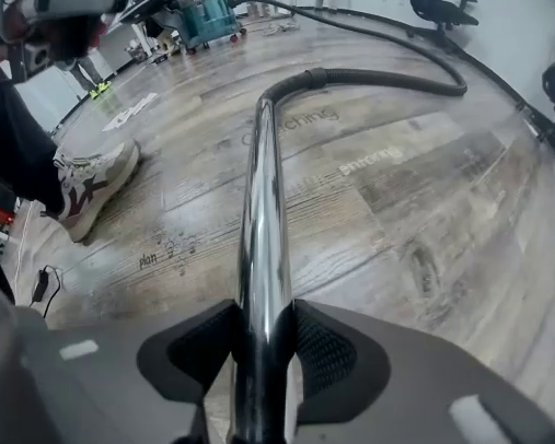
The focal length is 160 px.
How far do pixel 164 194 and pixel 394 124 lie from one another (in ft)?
1.557

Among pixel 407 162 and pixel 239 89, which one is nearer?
pixel 407 162

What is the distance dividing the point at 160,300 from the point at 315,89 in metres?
0.514

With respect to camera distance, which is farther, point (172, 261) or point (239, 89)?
point (239, 89)

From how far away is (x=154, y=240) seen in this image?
0.727ft

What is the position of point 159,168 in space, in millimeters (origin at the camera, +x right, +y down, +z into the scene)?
(-240, -109, 281)

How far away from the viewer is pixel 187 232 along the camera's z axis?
0.223m

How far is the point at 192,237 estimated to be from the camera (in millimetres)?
219

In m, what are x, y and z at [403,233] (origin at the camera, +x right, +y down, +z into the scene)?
(0.176, 0.016, 0.201)

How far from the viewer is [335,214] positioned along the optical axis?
0.221m

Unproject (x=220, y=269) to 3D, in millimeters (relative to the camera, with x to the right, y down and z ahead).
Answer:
(-73, 62, 201)

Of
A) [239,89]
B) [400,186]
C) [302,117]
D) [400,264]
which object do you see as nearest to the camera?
[400,264]

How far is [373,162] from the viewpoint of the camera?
0.810 feet

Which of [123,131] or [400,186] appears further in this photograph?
[123,131]

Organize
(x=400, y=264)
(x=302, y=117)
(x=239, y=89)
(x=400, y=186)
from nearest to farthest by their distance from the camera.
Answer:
1. (x=400, y=264)
2. (x=400, y=186)
3. (x=302, y=117)
4. (x=239, y=89)

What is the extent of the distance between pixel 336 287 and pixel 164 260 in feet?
0.782

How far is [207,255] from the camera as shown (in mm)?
209

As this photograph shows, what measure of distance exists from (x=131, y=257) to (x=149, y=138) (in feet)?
1.040

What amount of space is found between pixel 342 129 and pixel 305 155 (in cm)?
10.1

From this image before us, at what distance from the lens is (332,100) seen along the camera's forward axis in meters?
0.318

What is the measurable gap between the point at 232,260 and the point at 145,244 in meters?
0.158

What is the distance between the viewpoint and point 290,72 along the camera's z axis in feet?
1.263

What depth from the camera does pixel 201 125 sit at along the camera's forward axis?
0.319m
